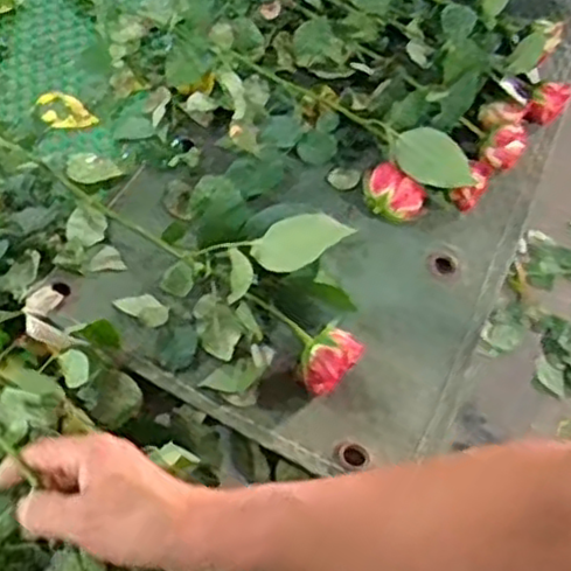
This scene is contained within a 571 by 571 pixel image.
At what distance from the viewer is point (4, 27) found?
761 mm

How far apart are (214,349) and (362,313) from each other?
13.5 cm

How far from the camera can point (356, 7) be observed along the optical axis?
78.9cm

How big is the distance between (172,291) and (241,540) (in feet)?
0.804

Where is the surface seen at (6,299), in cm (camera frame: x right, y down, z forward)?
(-22.4, 1.2, 61.1)

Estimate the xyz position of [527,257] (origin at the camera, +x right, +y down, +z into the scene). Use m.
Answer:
(0.478, -0.061, 1.627)

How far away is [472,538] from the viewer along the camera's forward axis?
442 millimetres

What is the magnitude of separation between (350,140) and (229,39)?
162mm

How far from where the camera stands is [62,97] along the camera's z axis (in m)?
0.730

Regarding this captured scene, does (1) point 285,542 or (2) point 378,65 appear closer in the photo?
(1) point 285,542

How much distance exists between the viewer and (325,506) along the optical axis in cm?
45.6

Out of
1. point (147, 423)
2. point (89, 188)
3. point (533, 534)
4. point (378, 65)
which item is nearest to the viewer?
point (533, 534)

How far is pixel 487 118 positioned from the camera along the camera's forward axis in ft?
2.510

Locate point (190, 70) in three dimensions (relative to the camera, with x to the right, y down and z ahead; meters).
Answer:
(-0.094, -0.215, 0.759)

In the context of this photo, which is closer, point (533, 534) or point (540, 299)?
point (533, 534)

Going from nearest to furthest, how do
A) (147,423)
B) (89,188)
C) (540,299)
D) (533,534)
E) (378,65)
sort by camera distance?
1. (533,534)
2. (147,423)
3. (89,188)
4. (378,65)
5. (540,299)

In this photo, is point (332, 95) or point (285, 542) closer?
point (285, 542)

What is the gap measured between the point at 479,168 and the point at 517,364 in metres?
0.865

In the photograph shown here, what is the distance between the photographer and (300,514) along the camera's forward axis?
1.495 feet

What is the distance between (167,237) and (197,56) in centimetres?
22.2

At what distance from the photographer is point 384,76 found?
0.767 metres

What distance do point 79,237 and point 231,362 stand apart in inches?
6.68

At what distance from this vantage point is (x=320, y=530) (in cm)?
45.4
